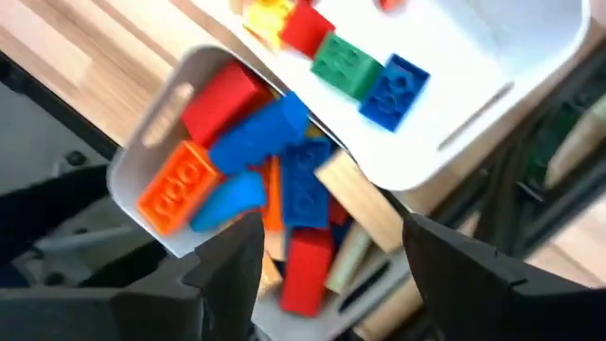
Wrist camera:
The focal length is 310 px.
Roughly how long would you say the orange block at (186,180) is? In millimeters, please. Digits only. 67
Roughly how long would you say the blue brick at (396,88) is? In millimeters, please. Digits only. 49
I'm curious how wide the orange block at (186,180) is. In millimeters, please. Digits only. 37
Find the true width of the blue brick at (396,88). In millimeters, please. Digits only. 33
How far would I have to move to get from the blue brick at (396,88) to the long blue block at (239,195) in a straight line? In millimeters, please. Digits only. 139
